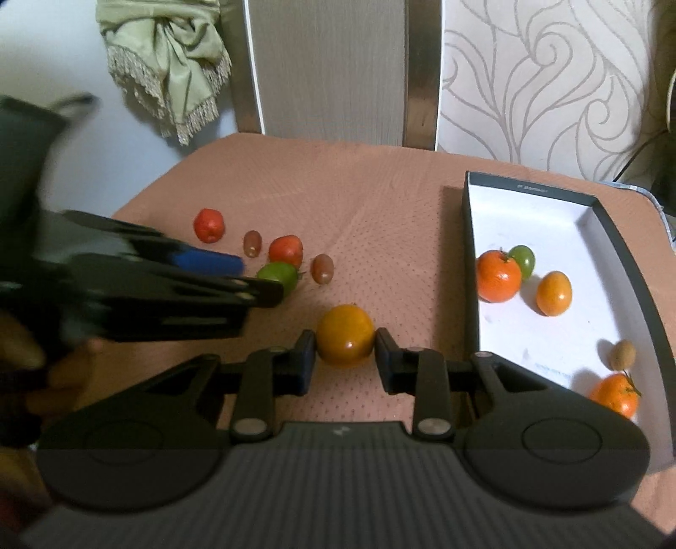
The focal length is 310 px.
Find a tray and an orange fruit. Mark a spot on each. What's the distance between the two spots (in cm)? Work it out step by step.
Tray: at (569, 231), depth ≈ 29.1 cm
Orange fruit: at (346, 332), depth ≈ 13.4 cm
Difference in the image plane ≈ 26.6 cm
Depth difference = 29.1 - 13.4 = 15.7 cm
Distance = sqrt(difference in the image plane^2 + depth difference^2) = sqrt(26.6^2 + 15.7^2) = 30.9 cm
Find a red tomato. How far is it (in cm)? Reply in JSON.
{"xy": [210, 225], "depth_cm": 29.1}
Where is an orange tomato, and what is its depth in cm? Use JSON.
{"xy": [498, 273], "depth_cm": 20.9}
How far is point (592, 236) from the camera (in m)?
0.271
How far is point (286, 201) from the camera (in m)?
0.353
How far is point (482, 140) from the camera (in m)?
0.514
